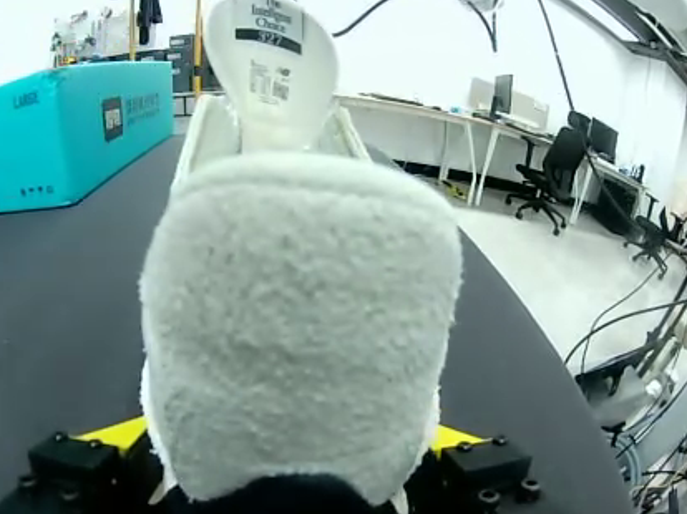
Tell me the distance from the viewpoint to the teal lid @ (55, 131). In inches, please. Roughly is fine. 10 inches
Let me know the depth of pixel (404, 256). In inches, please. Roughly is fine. 2 inches
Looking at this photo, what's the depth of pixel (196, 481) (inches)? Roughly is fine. 2 inches
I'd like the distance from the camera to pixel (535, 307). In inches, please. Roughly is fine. 66 inches
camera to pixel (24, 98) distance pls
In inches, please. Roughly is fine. 8 inches
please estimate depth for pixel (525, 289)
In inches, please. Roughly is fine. 72 inches
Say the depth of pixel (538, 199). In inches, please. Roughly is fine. 113 inches
